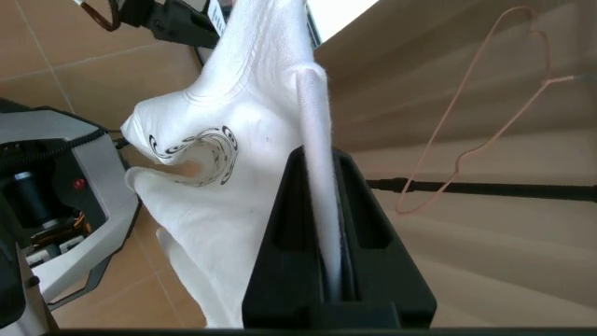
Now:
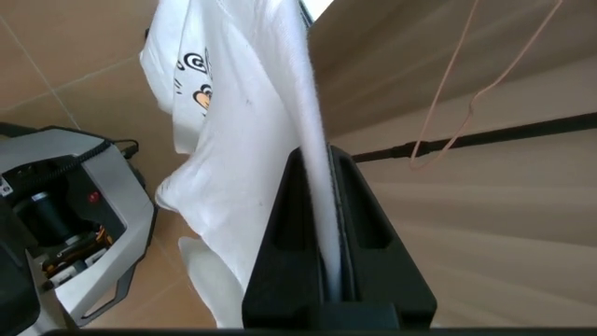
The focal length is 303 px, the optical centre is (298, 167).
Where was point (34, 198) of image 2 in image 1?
[17, 176]
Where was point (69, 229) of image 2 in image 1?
[48, 212]
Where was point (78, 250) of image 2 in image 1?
[54, 234]
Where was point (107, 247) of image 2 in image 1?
[85, 235]
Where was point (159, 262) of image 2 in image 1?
[134, 255]
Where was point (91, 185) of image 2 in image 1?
[78, 171]
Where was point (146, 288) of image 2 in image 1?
[117, 280]
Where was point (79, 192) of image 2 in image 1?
[65, 177]
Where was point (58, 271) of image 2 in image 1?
[30, 253]
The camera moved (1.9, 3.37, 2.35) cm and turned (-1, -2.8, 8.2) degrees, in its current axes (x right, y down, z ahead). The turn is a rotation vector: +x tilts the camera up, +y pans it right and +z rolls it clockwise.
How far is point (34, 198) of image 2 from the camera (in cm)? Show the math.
In image 1: (17, 176)
Lens distortion: too large to triangulate
Estimated depth ~ 86.7 cm
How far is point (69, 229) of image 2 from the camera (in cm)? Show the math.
In image 1: (48, 212)
Lens distortion: small
Without the rotation = (48, 212) rotated by (1, 2.8, -8.2) degrees = (81, 238)
Parallax in x = 81 - 69 = 12 px
Pixels from centre = 81 - 298 = -217 px
Depth = (focal length * move right - pixels from centre * move ahead) / parallax = (303 * 1.9 - (-217) * 2.35) / 12 = (575.7 - (-509.95)) / 12 = 1085.65 / 12 = 90.5 cm
